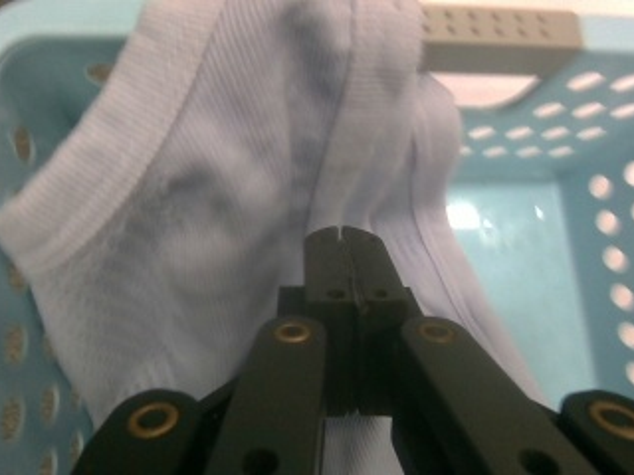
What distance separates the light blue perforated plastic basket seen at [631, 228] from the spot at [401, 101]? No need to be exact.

0.13 m

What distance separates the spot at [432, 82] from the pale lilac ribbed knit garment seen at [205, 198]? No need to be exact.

0.06 m

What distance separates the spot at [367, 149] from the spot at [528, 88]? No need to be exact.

0.06 m

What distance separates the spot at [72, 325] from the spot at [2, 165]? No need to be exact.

0.04 m

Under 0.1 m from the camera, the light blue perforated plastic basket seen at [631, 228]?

no

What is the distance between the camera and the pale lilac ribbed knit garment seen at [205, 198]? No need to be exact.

0.09 m

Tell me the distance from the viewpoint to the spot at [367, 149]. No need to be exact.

0.10 m

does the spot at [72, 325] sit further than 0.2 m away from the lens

no

